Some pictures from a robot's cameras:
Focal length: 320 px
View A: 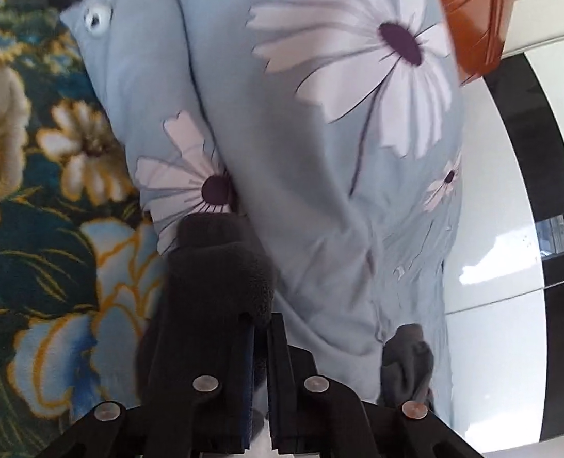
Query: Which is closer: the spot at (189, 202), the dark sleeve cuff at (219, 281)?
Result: The dark sleeve cuff at (219, 281).
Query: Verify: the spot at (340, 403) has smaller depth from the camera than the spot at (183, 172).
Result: Yes.
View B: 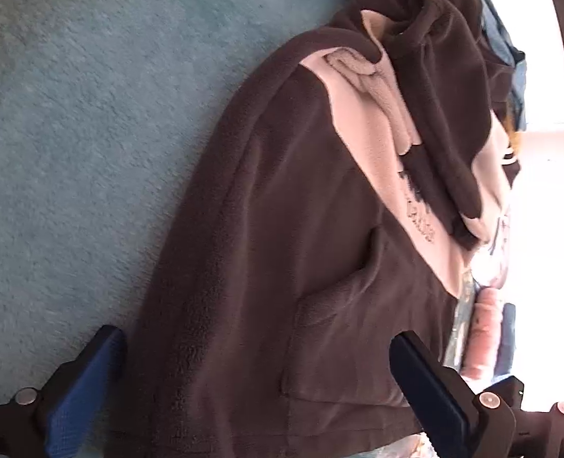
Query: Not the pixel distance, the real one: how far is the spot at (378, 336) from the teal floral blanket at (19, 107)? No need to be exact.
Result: 25 centimeters.
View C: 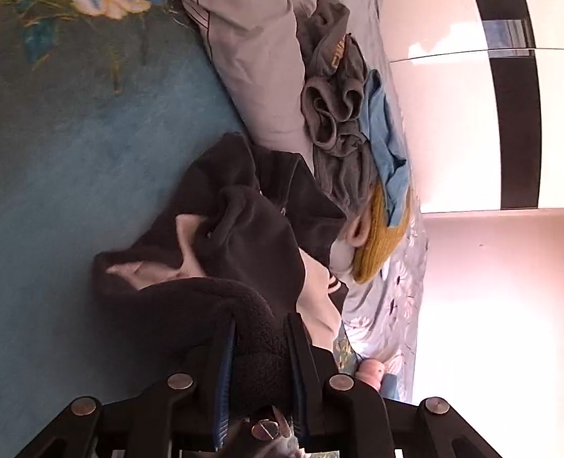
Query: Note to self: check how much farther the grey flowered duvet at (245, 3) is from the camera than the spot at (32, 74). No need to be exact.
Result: 14 centimeters.
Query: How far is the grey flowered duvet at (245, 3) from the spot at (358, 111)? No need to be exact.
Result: 24 centimeters.
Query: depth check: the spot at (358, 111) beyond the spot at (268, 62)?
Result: Yes.
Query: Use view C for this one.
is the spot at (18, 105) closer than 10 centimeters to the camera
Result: No.
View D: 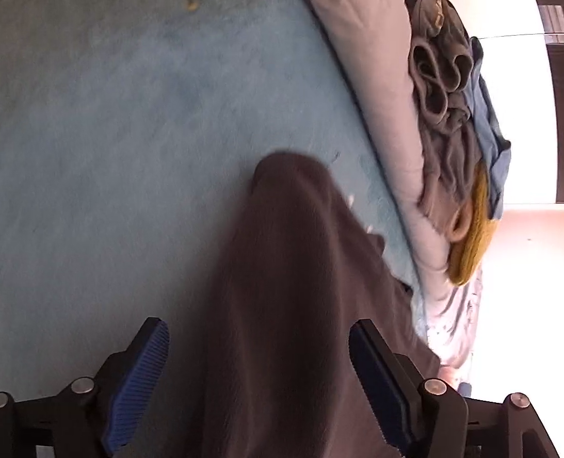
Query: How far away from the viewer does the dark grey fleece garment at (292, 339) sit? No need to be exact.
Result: 15 centimeters.
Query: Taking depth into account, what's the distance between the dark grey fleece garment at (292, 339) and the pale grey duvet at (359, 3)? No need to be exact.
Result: 28 centimeters.
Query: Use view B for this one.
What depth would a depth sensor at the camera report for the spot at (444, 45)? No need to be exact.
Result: 22 centimeters.
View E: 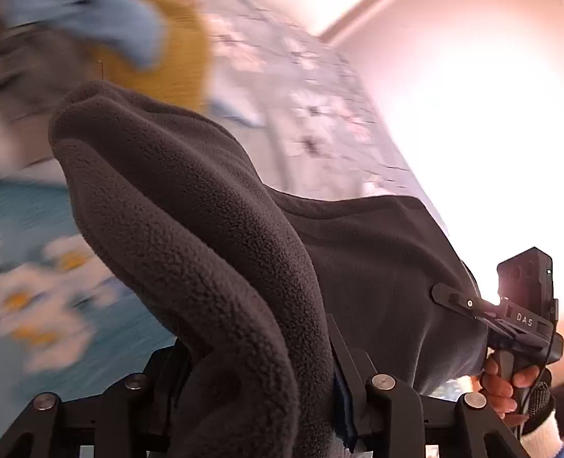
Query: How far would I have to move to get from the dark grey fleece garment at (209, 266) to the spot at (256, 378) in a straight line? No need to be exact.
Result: 3 centimeters.
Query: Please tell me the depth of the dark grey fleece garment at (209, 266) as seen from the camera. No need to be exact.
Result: 7 centimeters.
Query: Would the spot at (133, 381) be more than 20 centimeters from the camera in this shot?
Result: No.
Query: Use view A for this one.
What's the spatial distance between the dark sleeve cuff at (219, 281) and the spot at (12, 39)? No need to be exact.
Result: 25 centimeters.
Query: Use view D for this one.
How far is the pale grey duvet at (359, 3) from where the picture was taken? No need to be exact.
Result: 23 centimeters.
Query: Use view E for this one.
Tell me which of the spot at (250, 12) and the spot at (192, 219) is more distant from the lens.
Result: The spot at (250, 12).
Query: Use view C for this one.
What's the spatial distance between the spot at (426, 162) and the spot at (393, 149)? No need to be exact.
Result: 129 centimeters.
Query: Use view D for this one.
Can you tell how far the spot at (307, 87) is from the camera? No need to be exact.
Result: 24 centimeters.
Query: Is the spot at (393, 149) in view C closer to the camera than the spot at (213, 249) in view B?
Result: No.
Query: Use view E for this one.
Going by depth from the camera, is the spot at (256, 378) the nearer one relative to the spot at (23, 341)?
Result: Yes.
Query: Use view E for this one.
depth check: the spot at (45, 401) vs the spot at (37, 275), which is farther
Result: The spot at (37, 275).
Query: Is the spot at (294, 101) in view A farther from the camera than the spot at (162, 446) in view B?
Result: Yes.
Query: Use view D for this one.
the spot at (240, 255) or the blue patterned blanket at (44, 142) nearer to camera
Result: The blue patterned blanket at (44, 142).
